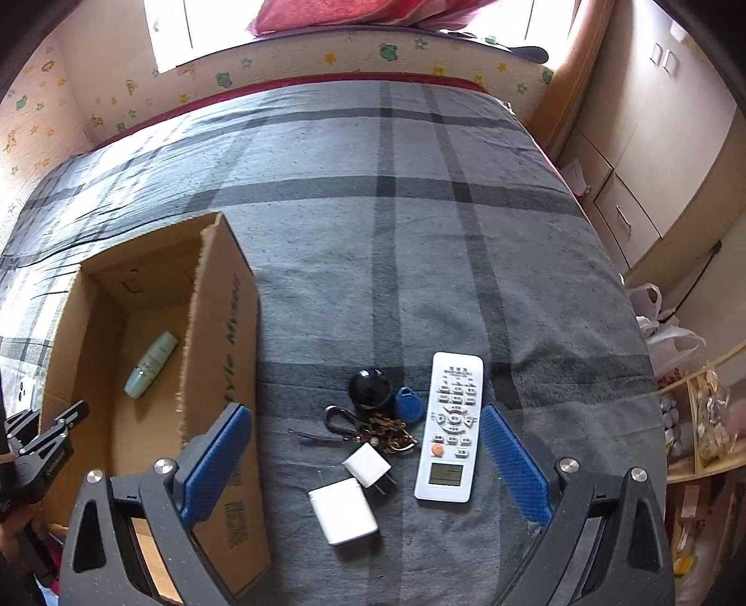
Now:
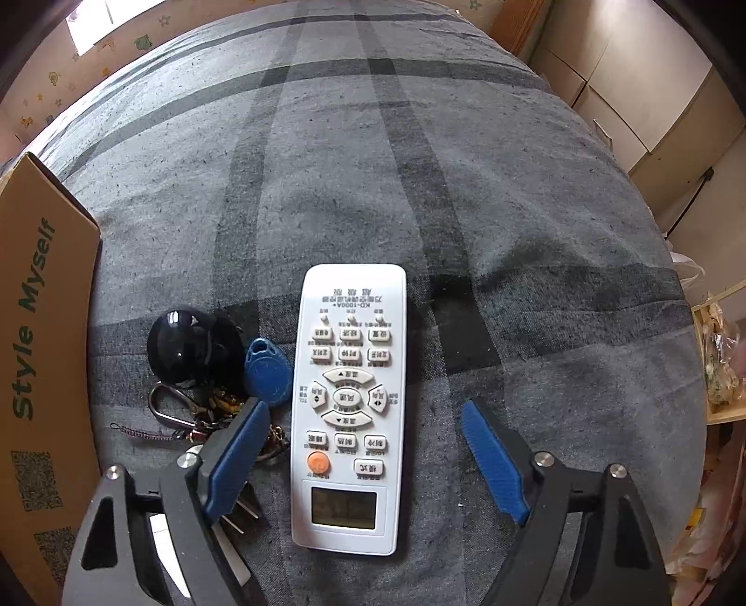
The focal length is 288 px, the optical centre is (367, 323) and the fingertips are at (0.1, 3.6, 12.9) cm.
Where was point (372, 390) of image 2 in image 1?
[466, 415]
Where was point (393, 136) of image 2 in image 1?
[474, 268]
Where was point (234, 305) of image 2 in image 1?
[389, 367]
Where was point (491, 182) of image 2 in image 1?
[527, 307]
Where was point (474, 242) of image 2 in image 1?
[514, 344]
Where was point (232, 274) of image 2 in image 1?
[386, 349]
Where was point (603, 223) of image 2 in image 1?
[593, 328]
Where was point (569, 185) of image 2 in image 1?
[575, 303]
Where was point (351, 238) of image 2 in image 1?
[453, 338]
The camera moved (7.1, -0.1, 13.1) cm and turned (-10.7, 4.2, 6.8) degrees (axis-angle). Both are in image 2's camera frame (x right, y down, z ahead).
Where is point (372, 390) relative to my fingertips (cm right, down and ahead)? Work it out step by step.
In image 1: (466, 415)
Lens distortion: too large to triangulate
Depth by eye ~ 11.2 cm
Right of the camera = (x - centre x) * depth / focal length = (372 - 367) * 11.2 / 288 = 0.2 cm
Down from the camera = (y - centre y) * depth / focal length = (390 - 323) * 11.2 / 288 = 2.6 cm
From the fingertips = (right, down, depth) - fingertips = (0.2, 2.6, 11.2) - (0.1, 3.6, 12.9) = (0.1, -1.0, -1.7) cm
Would closing now pinch that exact spot? maybe
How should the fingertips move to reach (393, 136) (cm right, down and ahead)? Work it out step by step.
In image 1: (474, 268)
Lens distortion: too large to triangulate
Depth by eye ~ 17.5 cm
Right of the camera ~ 1.9 cm
Down from the camera ~ -13.5 cm
From the fingertips = (right, down, depth) - fingertips = (1.9, -13.5, 17.5) - (0.1, 3.6, 12.9) = (1.8, -17.1, 4.6) cm
Would closing now pinch that exact spot? no
